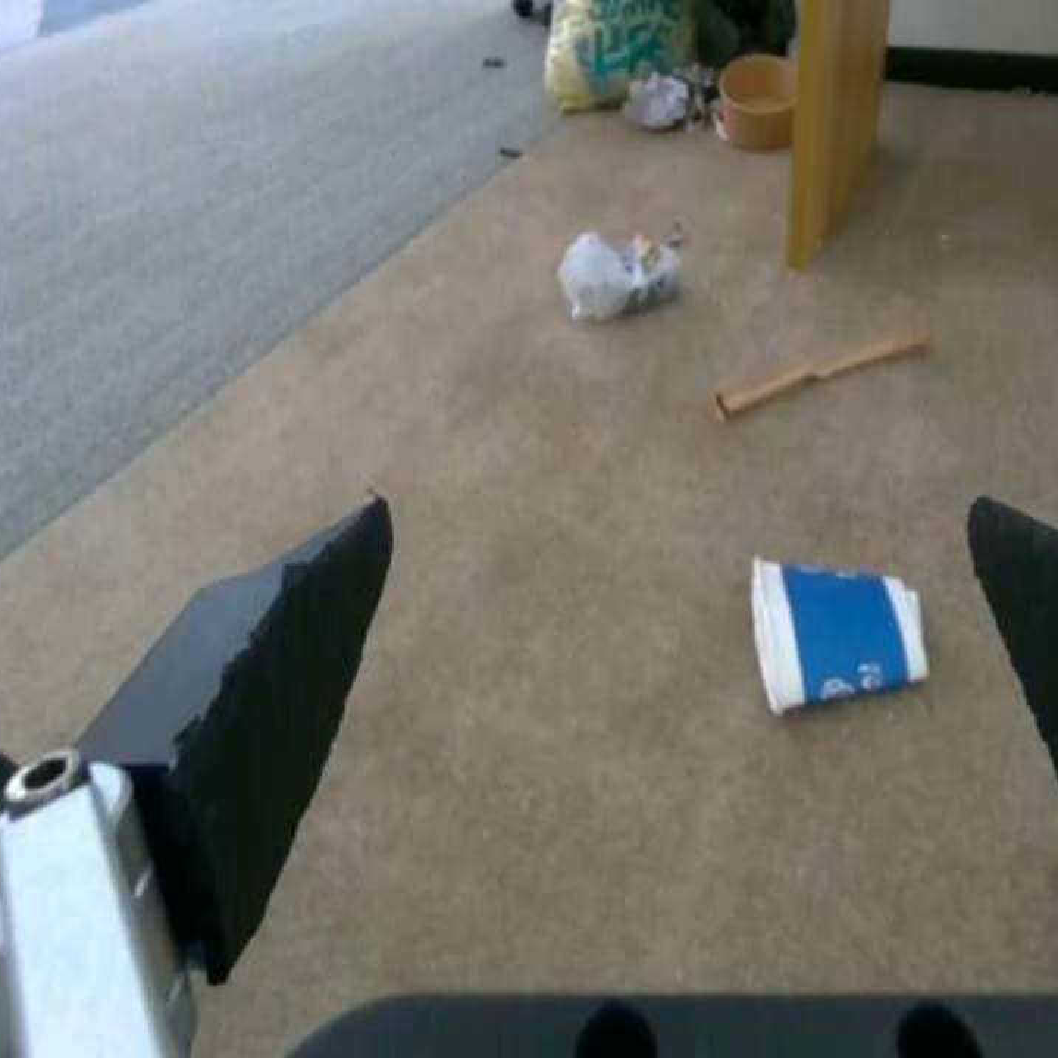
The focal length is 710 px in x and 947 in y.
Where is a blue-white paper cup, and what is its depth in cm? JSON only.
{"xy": [838, 629], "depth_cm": 50.7}
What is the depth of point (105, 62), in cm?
205.0
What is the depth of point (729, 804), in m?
0.459
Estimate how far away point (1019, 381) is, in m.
0.711
